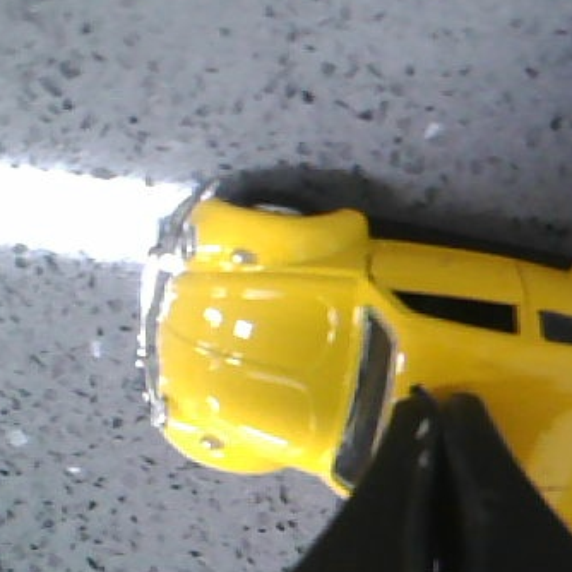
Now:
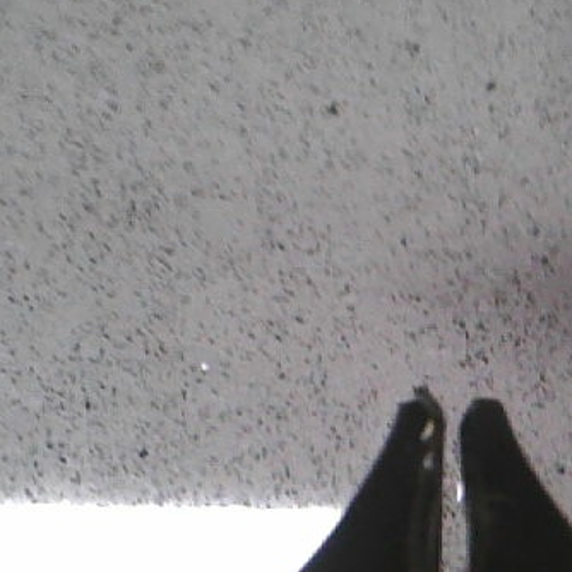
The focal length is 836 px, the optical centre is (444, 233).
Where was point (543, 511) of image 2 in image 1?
on the gripper
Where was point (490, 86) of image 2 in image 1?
out of view
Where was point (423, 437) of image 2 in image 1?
on the gripper
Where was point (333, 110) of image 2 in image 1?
out of view
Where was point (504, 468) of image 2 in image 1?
on the gripper
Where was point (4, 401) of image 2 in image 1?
out of view
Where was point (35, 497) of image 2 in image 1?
out of view
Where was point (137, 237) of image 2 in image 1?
out of view
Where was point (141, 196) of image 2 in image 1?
out of view
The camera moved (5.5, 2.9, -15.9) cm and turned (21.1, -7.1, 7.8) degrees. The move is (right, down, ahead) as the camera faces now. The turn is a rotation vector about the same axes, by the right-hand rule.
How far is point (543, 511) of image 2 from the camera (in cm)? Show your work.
In image 1: it moves with the camera, so can't triangulate
Depth ≈ 8.5 cm
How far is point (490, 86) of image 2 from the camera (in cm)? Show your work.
In image 1: out of view, so can't triangulate
Depth ≈ 31.4 cm
